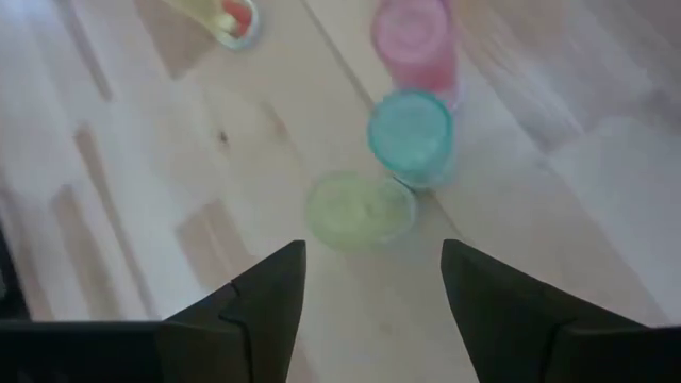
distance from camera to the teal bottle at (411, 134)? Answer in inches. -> 3.6 in
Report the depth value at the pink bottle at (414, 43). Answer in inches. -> 3.7 in
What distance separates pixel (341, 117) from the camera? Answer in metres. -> 0.165 m
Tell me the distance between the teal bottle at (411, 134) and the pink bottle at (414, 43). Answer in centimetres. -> 2.5 cm
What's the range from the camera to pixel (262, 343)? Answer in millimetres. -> 67 mm
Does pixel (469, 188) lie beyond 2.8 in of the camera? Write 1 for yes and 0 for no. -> 1
